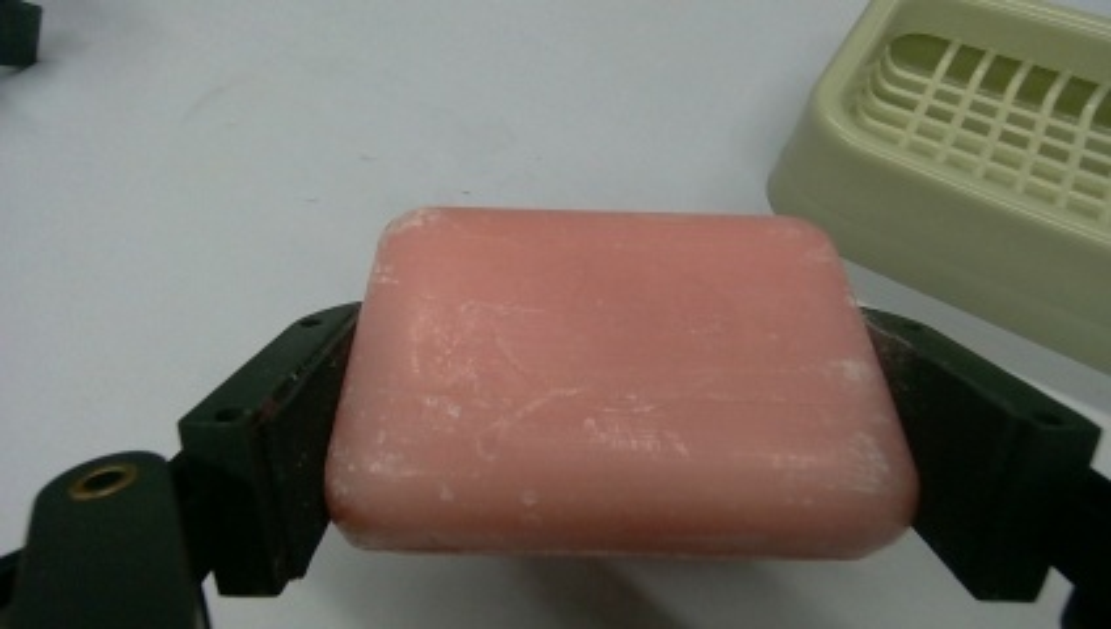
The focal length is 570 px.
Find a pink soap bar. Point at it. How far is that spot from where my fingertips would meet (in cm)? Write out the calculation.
Where the fingertips would meet: at (599, 358), depth ≈ 11.2 cm
Pink soap bar: at (614, 389), depth ≈ 7.3 cm
Ahead = object depth - fingertip depth = 7.3 - 11.2 = -3.9 cm
Right of the fingertips ≈ -0.1 cm
Down from the fingertips ≈ 0.1 cm
Distance = √(ahead² + right² + down²) = √((-3.9)² + (-0.1)² + 0.1²) = 3.9 cm
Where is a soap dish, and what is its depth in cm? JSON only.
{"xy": [923, 129], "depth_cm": 15.9}
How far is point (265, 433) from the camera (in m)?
0.065
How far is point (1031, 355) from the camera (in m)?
0.139
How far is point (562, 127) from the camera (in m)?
0.186
